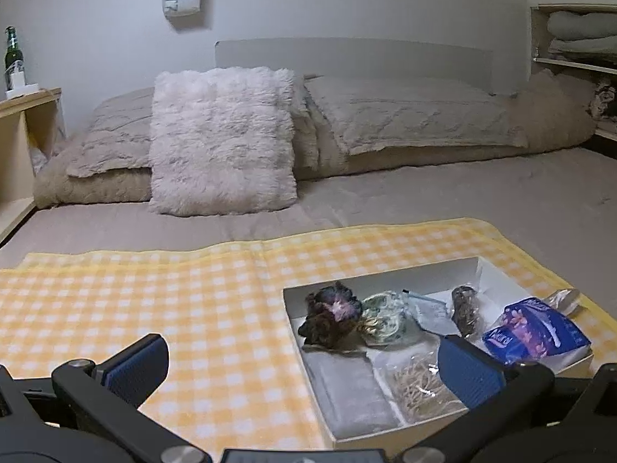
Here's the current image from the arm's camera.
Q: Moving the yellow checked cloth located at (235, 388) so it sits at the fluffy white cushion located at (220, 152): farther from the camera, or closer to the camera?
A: farther
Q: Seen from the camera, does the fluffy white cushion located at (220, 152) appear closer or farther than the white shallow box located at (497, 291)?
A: farther
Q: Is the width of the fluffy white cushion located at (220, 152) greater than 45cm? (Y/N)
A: N
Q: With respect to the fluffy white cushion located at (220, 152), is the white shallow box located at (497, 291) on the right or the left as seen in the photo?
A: right
